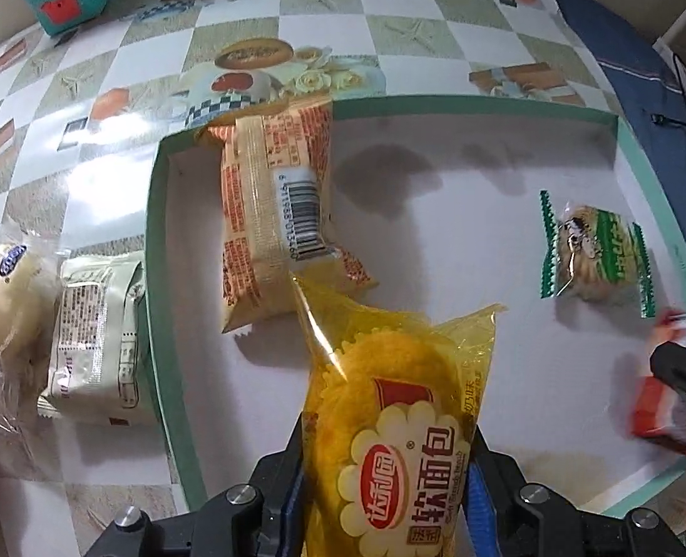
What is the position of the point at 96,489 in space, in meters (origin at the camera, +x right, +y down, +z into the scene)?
(-0.123, 0.096, 0.138)

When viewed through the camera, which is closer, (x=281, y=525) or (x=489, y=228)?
(x=281, y=525)

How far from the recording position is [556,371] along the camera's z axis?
16.9 cm

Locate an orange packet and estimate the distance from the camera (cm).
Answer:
(279, 220), 14.4 cm

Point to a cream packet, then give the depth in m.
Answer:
(94, 345), 0.143 m

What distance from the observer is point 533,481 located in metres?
0.150

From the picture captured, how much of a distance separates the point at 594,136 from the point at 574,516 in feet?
0.848

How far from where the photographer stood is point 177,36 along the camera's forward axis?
237mm

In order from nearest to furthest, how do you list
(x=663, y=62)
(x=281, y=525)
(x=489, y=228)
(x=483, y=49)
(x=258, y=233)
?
1. (x=281, y=525)
2. (x=258, y=233)
3. (x=489, y=228)
4. (x=483, y=49)
5. (x=663, y=62)

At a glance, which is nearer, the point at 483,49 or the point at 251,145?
the point at 251,145

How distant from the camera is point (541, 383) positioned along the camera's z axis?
0.166 metres

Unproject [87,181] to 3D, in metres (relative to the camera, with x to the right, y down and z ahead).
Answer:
(-0.154, -0.063, 0.191)

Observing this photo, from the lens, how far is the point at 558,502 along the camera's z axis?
6.2 centimetres

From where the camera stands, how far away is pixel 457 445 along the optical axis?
0.281 ft

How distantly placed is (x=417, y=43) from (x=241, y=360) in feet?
0.803

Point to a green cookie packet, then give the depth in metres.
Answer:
[595, 255], 0.169 metres

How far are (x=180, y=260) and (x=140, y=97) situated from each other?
0.135 meters

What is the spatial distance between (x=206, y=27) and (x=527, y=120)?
0.243 meters

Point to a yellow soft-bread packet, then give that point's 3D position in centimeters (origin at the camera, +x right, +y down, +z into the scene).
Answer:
(398, 427), at (1.2, 3.4, 8.3)

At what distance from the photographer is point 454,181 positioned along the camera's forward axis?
0.200 meters

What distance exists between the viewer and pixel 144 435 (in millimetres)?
149
